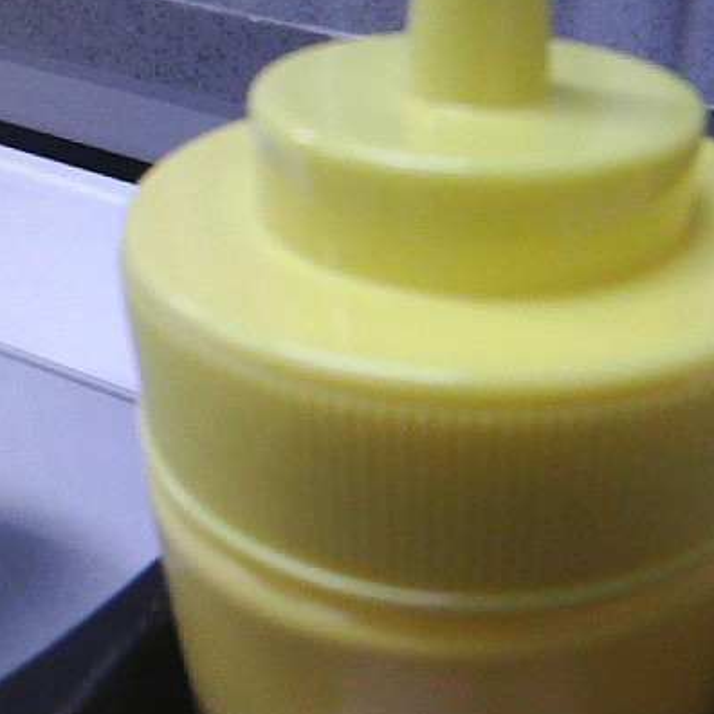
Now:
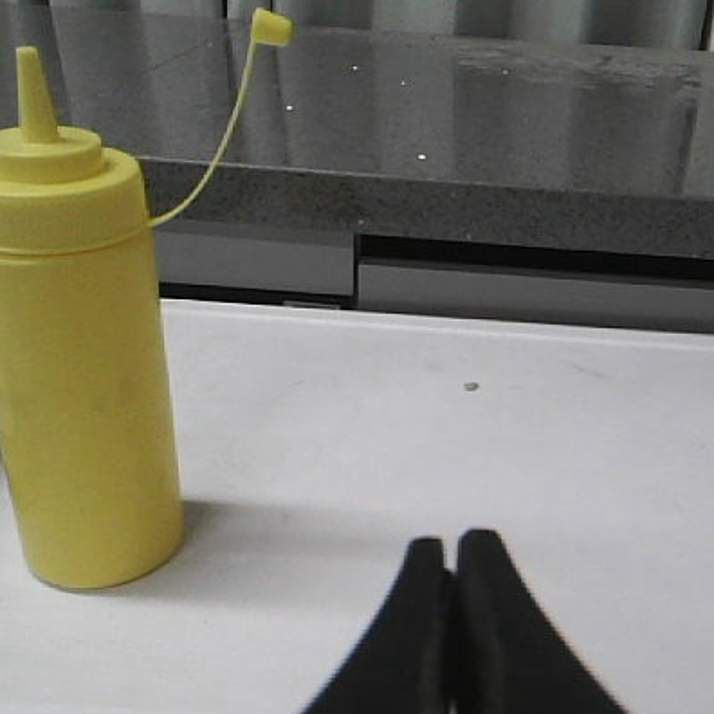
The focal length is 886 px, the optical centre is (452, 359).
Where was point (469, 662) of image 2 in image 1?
on the gripper
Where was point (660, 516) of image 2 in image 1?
out of view
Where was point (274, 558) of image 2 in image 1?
out of view
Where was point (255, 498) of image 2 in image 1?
out of view
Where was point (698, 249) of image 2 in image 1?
out of view
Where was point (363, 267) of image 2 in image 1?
out of view
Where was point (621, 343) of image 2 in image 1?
out of view
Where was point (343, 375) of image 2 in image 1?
out of view
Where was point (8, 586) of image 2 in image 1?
out of view
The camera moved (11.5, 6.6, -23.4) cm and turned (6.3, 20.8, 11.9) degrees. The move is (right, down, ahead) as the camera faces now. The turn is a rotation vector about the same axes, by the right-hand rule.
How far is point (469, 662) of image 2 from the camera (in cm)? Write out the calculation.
Same point in image 1: it moves with the camera, so can't triangulate
Estimated depth ≈ 8.9 cm
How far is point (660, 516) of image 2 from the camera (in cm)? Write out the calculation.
Same point in image 1: out of view, so can't triangulate
Estimated depth ≈ 41.6 cm
